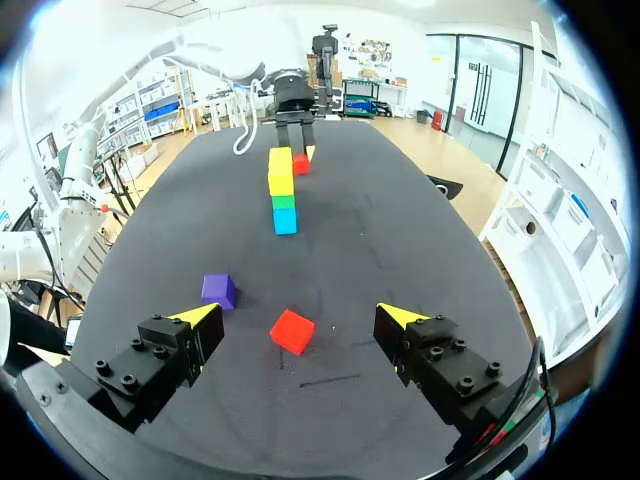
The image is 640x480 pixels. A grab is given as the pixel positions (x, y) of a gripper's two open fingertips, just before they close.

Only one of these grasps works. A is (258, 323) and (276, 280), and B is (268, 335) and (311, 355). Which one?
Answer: B

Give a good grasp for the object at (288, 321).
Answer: [[271, 324], [317, 349]]

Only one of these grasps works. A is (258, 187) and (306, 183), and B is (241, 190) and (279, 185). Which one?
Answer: A

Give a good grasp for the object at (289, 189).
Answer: [[263, 182], [300, 179]]

